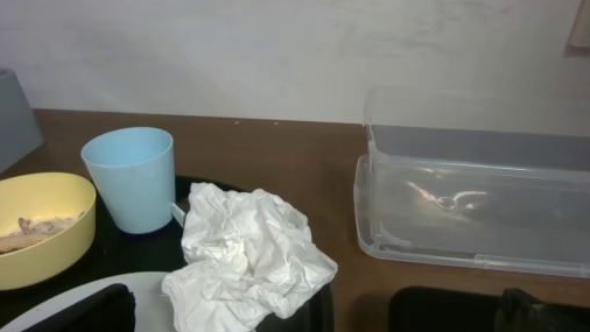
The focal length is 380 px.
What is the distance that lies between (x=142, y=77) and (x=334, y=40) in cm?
31.2

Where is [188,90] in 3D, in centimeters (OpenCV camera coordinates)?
(-17.3, -12.3, 62.4)

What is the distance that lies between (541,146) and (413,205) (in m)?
0.253

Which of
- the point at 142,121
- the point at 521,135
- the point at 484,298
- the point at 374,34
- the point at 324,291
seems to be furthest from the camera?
the point at 142,121

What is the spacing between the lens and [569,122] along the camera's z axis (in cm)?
43.6

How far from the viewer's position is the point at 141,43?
59.3 cm

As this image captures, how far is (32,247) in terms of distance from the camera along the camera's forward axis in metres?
0.289

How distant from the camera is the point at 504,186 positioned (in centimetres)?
29.2

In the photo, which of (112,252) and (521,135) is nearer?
(112,252)

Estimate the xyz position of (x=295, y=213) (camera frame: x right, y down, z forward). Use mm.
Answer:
(1, 39, 311)

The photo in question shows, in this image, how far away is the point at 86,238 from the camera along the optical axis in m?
0.336

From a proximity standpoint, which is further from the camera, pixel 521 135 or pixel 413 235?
pixel 521 135

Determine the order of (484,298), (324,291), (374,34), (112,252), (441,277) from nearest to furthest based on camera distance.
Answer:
1. (484,298)
2. (324,291)
3. (441,277)
4. (112,252)
5. (374,34)

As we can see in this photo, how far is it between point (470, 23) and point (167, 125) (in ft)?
1.582

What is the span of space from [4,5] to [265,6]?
0.397m

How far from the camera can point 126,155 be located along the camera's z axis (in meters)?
0.381

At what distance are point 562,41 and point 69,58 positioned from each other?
2.470ft

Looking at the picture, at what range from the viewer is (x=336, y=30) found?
554 mm

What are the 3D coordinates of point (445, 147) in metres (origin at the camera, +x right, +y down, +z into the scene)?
(0.192, -0.024, 0.470)

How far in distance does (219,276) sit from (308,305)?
7.1cm

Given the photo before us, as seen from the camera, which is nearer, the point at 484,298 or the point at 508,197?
the point at 484,298

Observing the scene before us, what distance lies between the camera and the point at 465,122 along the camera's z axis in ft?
1.481

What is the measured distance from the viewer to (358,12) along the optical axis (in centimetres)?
53.8
